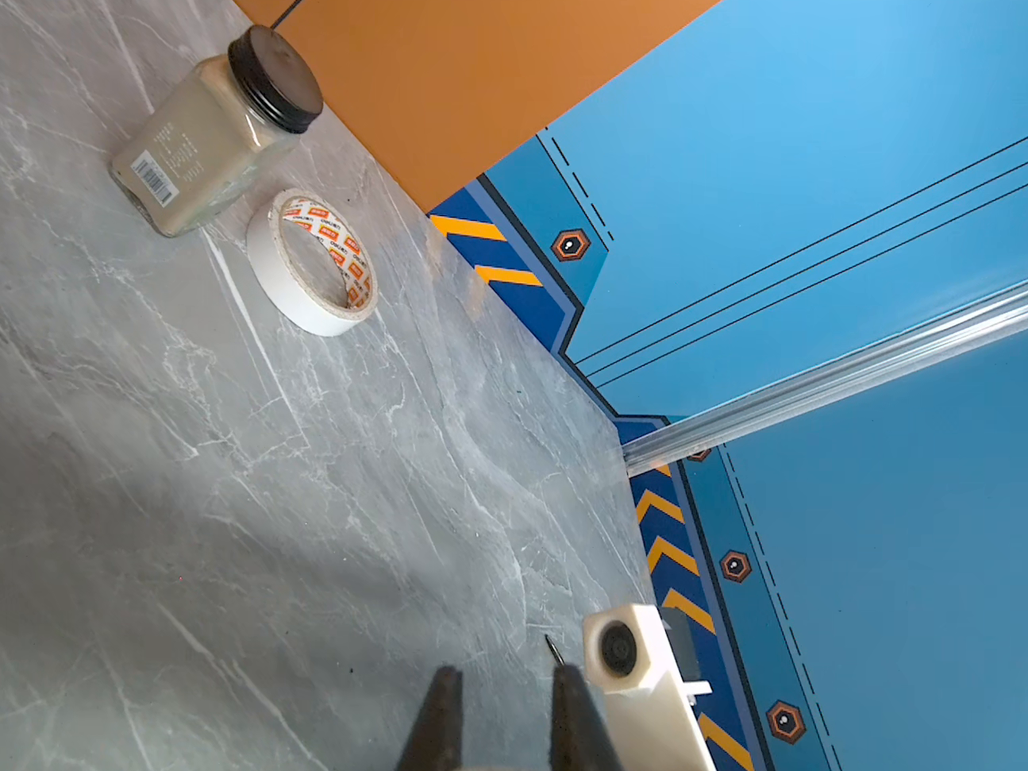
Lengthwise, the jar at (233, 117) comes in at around 0.111 metres.
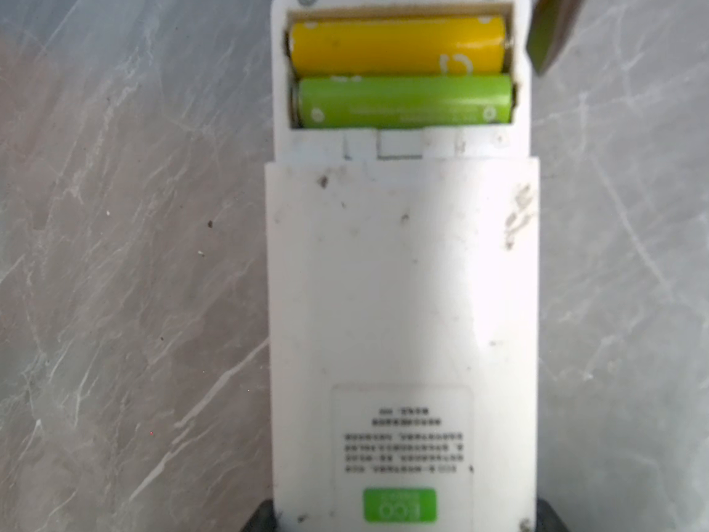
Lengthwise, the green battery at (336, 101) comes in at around 0.043 metres.
